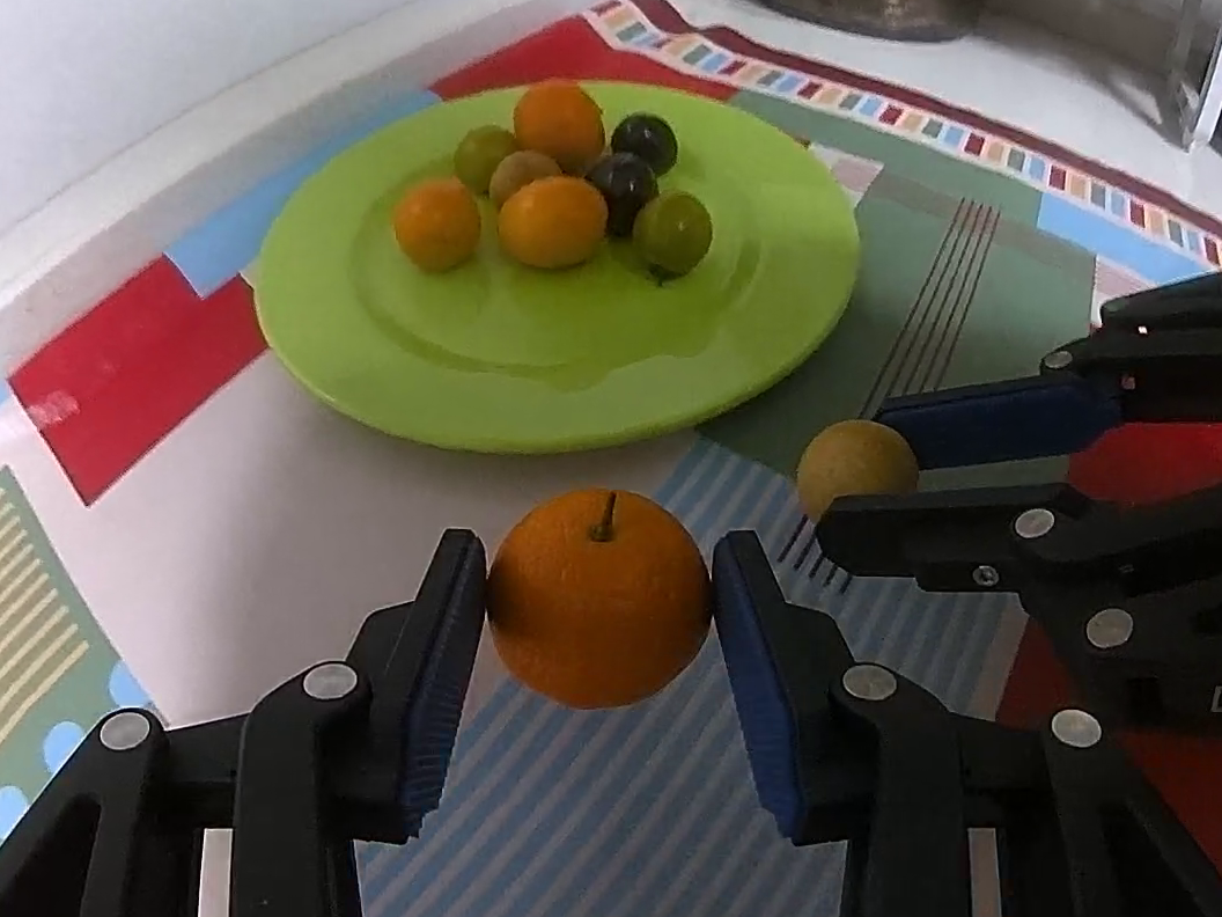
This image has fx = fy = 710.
(1) Do you know how wide the large orange at (558,117) is? Use a full sentence.
Solution: Width-wise, the large orange at (558,117) comes in at 0.04 meters.
(2) Compare the large orange at (558,117) with the green plate: which one is closer to the camera? Use a full sentence.
Solution: For the large orange at (558,117) versus the green plate, closer to the camera is the green plate.
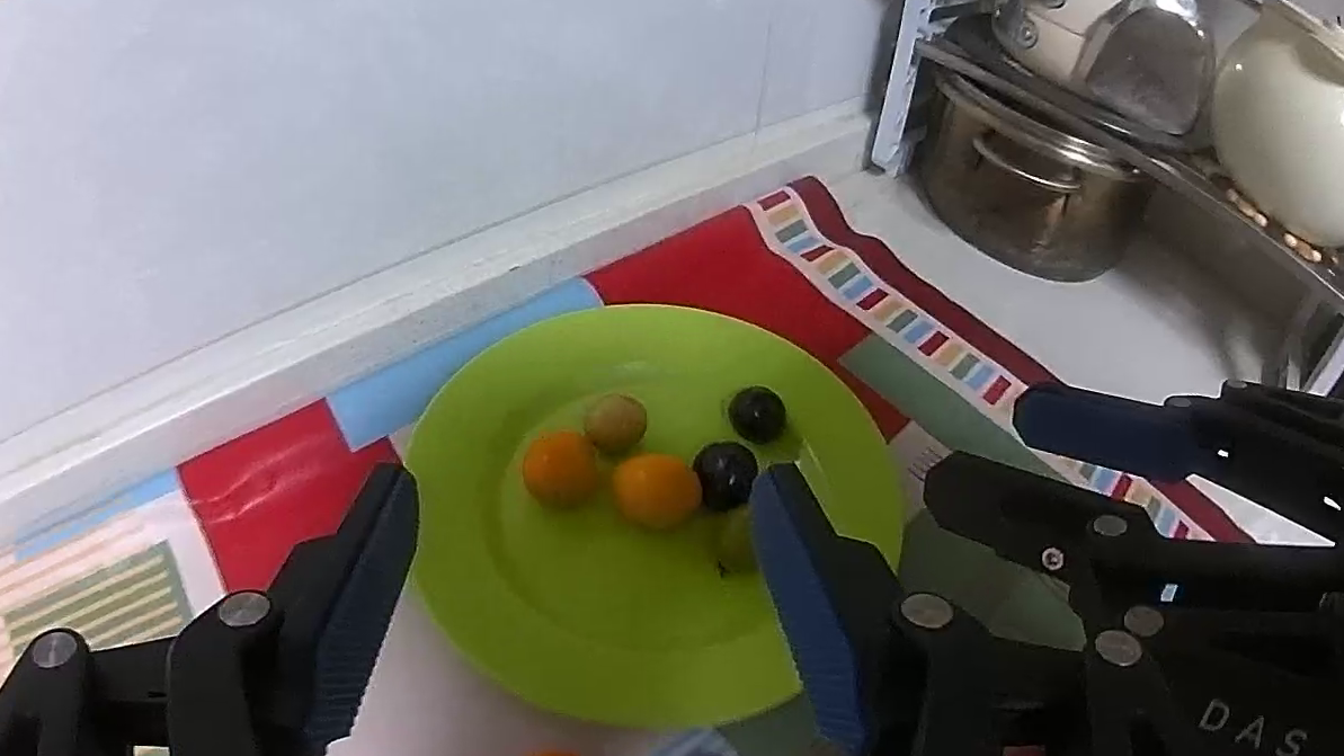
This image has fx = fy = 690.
(3) Do you know how wide the yellow fruit at (658,488) is? Use a full sentence.
Solution: Width-wise, the yellow fruit at (658,488) comes in at 0.04 meters.
(4) Compare the yellow fruit at (658,488) with the steel pot at (1021,188): which one is closer to the camera? Use a full sentence.
Solution: For the yellow fruit at (658,488) versus the steel pot at (1021,188), closer to the camera is the yellow fruit.
